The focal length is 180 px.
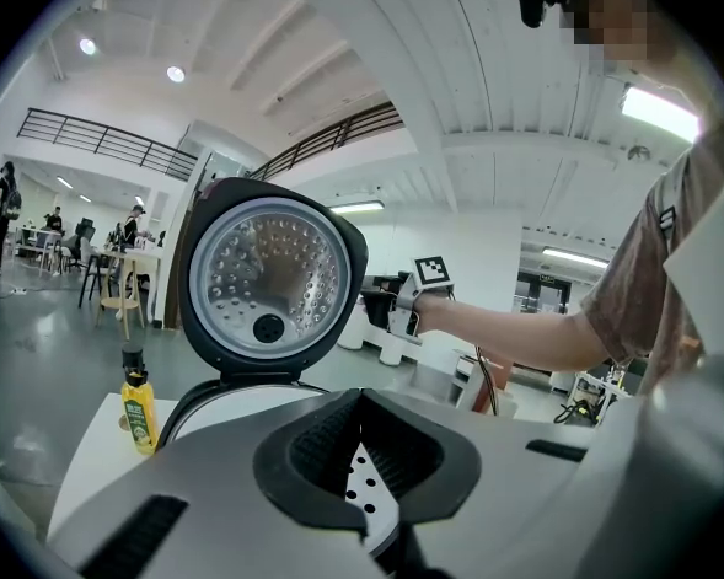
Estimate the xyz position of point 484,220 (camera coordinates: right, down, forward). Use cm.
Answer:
(178.3, -101.5, 235.9)

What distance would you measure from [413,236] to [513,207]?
1576 mm

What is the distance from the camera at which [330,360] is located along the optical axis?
2.114 meters

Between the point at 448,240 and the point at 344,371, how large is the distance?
7.636 feet

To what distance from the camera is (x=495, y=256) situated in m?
2.245

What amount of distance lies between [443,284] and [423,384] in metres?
2.521

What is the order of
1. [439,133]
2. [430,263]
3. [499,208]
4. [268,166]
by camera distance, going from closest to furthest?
1. [430,263]
2. [439,133]
3. [499,208]
4. [268,166]

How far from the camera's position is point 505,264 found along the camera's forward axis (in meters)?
2.164

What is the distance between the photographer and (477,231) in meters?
2.404

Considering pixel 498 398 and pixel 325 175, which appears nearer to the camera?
pixel 498 398

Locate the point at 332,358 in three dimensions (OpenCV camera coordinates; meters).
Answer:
(-0.370, 0.866, 2.221)

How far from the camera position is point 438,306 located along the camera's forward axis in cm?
29.8

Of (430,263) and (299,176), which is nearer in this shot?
(430,263)

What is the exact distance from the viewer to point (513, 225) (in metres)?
2.140

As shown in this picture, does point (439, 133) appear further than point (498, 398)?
No

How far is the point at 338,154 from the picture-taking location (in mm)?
2286

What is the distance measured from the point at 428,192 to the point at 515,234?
1404 millimetres

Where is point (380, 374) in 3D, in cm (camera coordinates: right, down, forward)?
(22.2, 100.2, 206.0)

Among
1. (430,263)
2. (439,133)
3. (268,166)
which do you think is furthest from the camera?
(268,166)

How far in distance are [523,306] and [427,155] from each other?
445.5 cm

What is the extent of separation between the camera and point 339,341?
2.759 meters

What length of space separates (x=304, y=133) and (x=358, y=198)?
15.532 ft

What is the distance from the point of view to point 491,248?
2.287 meters
